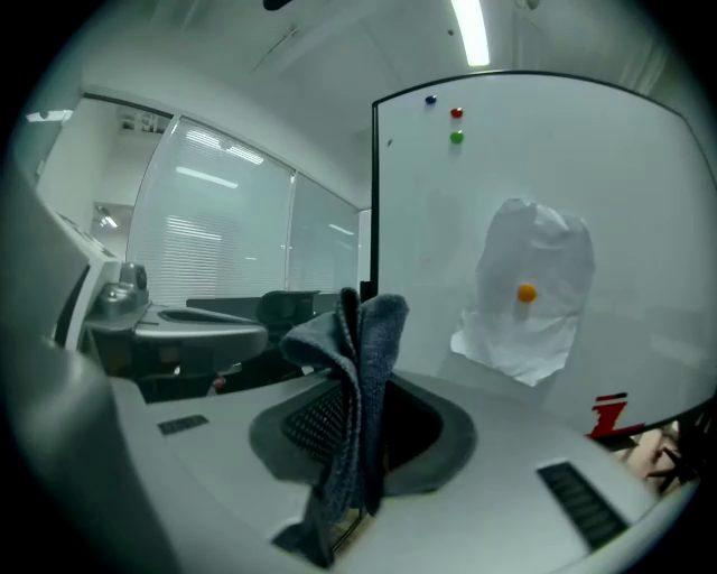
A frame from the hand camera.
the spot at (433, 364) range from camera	0.29 m
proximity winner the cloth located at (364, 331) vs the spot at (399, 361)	the cloth located at (364, 331)
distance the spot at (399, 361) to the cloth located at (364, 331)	0.28 m
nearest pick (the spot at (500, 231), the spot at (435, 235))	the spot at (500, 231)
